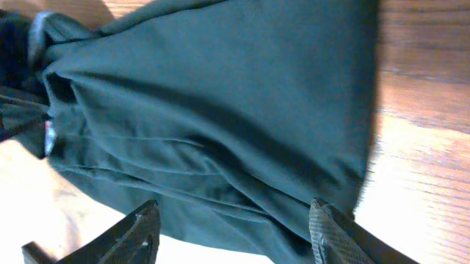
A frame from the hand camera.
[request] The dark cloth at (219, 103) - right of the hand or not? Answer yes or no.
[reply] no
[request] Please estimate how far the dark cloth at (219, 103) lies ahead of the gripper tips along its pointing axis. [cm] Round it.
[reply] 12
